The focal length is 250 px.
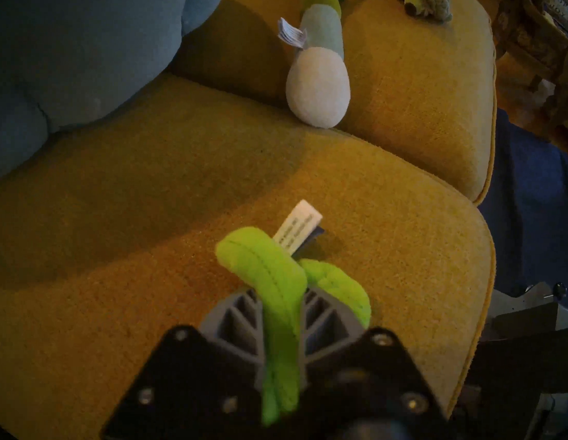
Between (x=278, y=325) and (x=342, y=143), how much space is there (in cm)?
14.8

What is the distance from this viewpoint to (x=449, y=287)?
14.1 centimetres

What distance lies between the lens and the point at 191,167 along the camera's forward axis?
0.537 feet

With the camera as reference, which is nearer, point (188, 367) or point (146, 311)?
point (188, 367)

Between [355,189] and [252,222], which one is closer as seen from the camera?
[252,222]

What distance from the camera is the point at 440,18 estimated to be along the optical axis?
0.842 feet

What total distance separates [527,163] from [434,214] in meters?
1.385

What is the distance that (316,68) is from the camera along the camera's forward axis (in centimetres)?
18.5

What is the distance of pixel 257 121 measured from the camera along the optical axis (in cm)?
19.6

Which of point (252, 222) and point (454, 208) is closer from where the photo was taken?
point (252, 222)

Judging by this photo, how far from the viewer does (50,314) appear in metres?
0.118

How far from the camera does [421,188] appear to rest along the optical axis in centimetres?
17.8

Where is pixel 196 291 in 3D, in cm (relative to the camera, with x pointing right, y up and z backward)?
(-4.4, -3.7, -12.5)

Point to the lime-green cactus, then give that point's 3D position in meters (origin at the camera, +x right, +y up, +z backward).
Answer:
(275, 284), at (-0.003, -0.026, -0.101)

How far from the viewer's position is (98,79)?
0.130m

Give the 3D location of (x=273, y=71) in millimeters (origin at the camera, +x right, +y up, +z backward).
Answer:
(-10, 152, -245)

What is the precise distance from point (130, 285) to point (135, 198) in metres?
0.056

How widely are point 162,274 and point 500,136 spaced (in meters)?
1.528
